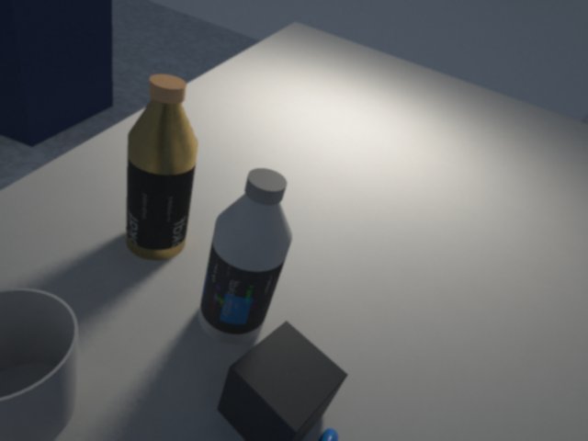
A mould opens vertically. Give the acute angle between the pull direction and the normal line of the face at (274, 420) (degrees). 90
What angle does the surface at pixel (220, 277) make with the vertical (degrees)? 0
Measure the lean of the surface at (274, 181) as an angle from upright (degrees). 90
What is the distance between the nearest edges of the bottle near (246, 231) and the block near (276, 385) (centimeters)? 3
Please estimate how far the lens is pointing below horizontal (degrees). 36
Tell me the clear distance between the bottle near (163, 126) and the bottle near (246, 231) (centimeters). 6
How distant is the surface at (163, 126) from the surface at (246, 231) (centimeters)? 13
